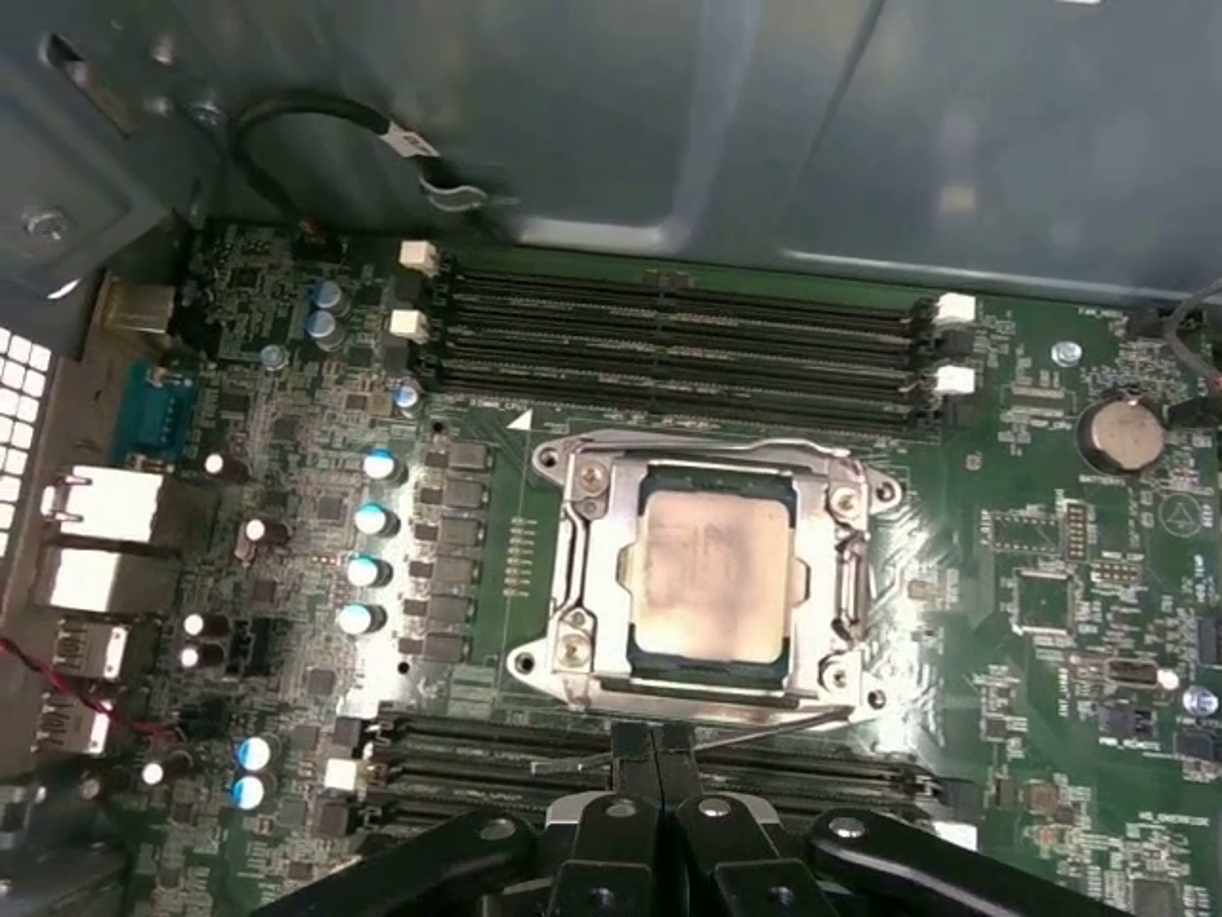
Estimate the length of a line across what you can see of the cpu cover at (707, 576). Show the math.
Physical size ≈ 8.5 cm
Endpoints: (554, 563), (872, 591)
Apparent size = √((872 - 554)² + (591 - 563)²) = 319 px
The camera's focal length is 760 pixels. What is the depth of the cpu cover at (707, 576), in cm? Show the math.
Depth = focal length × physical size / apparent size = 760 × 8.5 / 319 = 20.3 cm
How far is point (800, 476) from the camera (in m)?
0.205
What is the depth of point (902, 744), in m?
0.199
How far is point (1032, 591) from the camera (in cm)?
20.7
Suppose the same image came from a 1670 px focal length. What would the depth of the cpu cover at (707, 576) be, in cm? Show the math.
Depth = focal length × physical size / apparent size = 1670 × 8.5 / 319 = 44.5 cm
